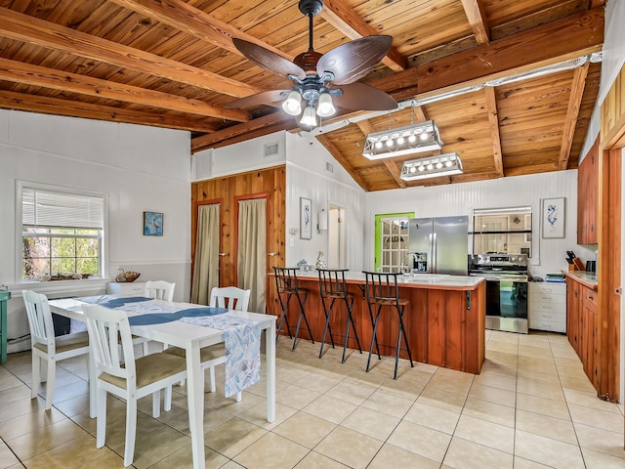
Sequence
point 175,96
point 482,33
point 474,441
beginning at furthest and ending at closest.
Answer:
point 175,96, point 482,33, point 474,441

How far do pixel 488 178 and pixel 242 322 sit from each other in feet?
17.1

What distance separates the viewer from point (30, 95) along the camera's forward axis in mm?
3977

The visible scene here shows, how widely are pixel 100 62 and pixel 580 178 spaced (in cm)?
612

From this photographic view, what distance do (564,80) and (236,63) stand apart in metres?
3.65

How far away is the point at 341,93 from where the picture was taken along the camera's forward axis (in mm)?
2473

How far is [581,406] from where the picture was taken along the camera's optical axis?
2650 mm

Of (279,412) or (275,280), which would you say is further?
(275,280)

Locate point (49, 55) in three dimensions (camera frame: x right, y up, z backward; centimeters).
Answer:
(-251, 171, -325)

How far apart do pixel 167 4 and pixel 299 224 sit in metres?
3.17

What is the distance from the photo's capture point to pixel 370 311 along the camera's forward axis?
360cm

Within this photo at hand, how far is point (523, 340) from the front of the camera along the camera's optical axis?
4.54 metres

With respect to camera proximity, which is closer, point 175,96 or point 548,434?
point 548,434

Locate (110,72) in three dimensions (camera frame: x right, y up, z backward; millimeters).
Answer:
(-2168, 1738, -3662)

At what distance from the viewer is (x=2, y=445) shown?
214cm

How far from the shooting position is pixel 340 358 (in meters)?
3.76

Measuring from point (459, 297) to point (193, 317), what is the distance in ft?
8.30

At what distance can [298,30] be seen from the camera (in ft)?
9.95

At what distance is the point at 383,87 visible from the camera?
3.92m

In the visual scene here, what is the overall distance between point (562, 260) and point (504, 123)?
2321mm

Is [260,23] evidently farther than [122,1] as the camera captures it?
Yes

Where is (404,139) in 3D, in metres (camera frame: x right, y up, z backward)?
(1.03, 1.06, -3.80)

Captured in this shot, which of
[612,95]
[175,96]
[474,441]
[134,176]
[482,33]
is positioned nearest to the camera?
[474,441]
